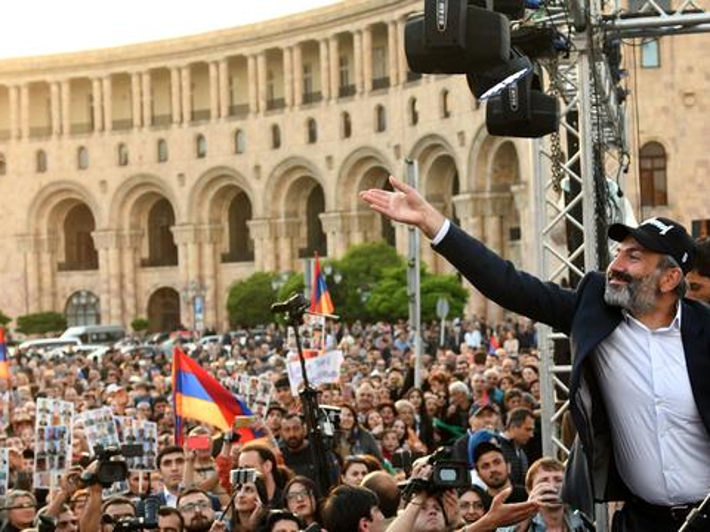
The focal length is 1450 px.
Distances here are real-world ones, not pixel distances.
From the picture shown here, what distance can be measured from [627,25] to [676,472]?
724 centimetres

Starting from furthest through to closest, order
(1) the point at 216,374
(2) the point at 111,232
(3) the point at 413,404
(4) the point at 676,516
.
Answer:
(2) the point at 111,232
(1) the point at 216,374
(3) the point at 413,404
(4) the point at 676,516

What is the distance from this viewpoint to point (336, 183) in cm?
5965

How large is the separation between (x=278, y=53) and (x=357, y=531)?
59551 millimetres

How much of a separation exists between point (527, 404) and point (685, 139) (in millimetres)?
27781

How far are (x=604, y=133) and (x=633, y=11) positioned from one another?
1.46m

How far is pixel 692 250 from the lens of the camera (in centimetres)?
496

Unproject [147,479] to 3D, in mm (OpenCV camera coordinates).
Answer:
(-1595, 1641, 11110)

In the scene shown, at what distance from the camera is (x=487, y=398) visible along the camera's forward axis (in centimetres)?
1494

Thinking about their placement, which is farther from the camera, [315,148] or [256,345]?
[315,148]

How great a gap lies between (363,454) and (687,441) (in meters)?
5.91

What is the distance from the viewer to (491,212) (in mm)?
51954

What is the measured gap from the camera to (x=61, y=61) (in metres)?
71.3

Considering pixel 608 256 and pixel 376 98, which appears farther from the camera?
pixel 376 98

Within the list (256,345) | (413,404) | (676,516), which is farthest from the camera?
(256,345)

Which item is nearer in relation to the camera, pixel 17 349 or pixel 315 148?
pixel 17 349

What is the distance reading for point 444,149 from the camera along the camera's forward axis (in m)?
53.6

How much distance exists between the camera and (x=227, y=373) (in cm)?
2254

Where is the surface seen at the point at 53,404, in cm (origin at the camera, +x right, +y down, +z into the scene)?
(-269, 124, 1291)

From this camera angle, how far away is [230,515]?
338 inches

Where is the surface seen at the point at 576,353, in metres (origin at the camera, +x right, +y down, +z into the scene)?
(0.74, 0.29, 4.84)

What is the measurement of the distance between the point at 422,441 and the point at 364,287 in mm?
34423

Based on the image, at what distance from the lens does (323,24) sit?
6217cm
